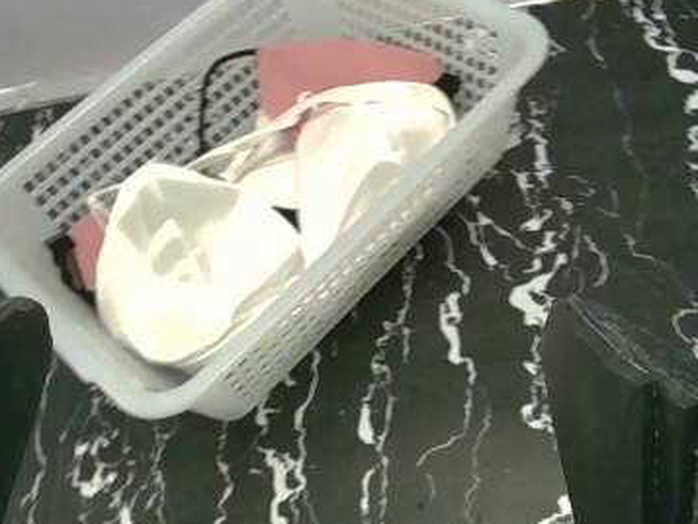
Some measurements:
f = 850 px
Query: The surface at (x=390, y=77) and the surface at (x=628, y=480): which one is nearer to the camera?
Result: the surface at (x=628, y=480)
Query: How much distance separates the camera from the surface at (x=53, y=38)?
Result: roughly 775 mm
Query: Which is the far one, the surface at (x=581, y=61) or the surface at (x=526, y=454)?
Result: the surface at (x=581, y=61)
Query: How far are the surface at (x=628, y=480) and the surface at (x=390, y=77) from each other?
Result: roughly 520 mm
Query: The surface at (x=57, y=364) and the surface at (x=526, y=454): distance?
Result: roughly 337 mm
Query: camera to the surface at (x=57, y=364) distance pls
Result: roughly 612 mm
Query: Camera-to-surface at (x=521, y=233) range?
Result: roughly 570 mm
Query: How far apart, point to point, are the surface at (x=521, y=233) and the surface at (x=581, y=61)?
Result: roughly 168 mm
